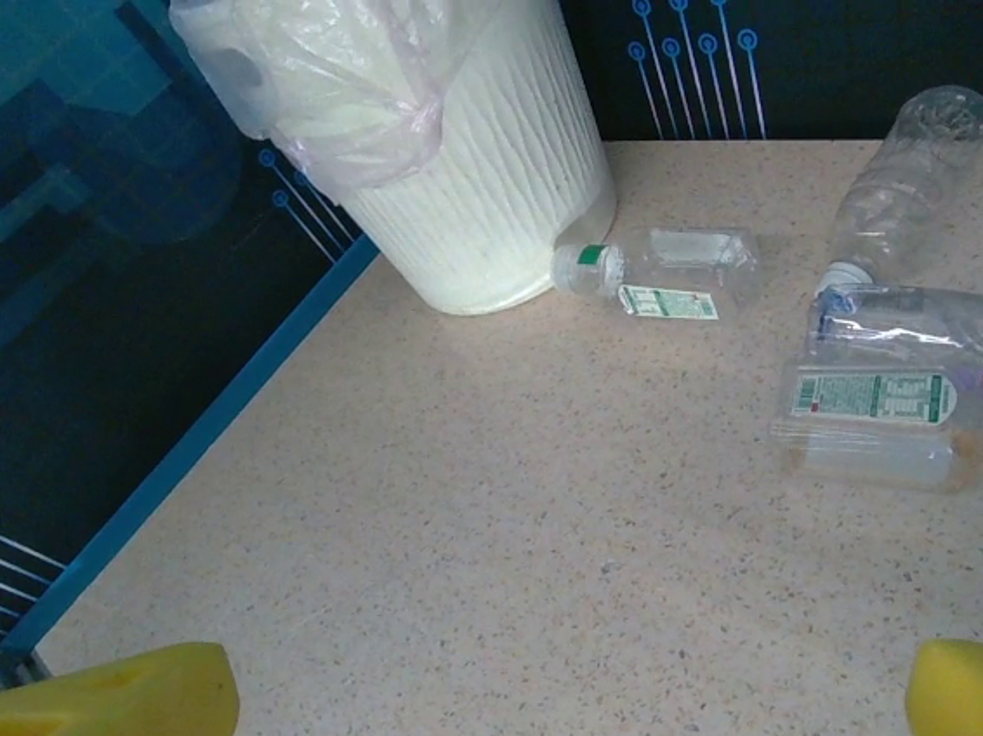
Input: To line the translucent liner up horizontally with the green-labelled bottle located at x=869, y=396 in the image, which way should it not slide, right or left?
a. right b. left
Output: b. left
Input: After a left-right flip of the image, is the translucent liner to the left or right of the green-capped bottle located at x=669, y=257?
a. right b. left
Output: a. right
Input: Reading across the image the way English is read, which one comes earlier, the blue-capped bottle located at x=895, y=205 or the green-capped bottle located at x=669, y=257?
a. the green-capped bottle b. the blue-capped bottle
Output: a. the green-capped bottle
Input: Suppose the green-labelled bottle located at x=869, y=396 gets flicked horizontally so it crosses the whole picture before leaving. Does it go left or right?
a. left b. right
Output: a. left
